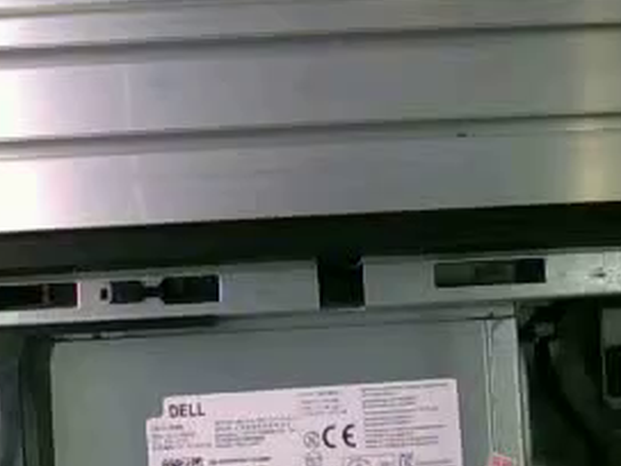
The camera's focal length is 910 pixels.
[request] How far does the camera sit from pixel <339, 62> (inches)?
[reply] 15.8 in.
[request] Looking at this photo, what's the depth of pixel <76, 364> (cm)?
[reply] 22.0 cm.
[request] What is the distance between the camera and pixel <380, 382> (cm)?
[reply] 22.2 cm.
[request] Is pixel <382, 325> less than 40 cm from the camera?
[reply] Yes.
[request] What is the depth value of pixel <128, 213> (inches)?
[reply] 15.2 in.
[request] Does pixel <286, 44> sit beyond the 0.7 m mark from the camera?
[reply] No.
